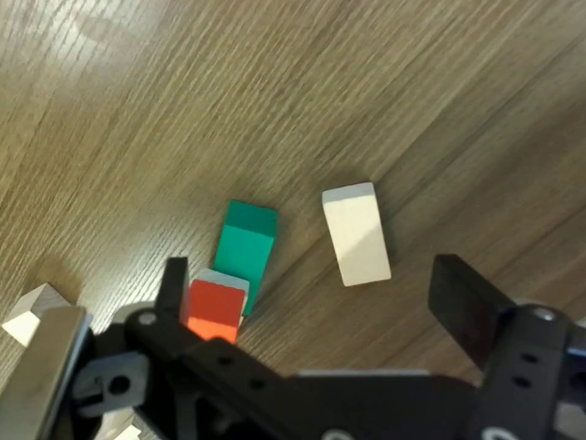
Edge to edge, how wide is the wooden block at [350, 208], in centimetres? 2.8 centimetres or so.
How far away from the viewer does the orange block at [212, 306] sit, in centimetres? The orange block at [212, 306] sits about 23.3 centimetres away.
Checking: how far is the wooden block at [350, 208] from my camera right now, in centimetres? Estimated at 24.8 centimetres.
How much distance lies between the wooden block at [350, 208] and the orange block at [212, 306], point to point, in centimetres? Just about 9.2 centimetres.
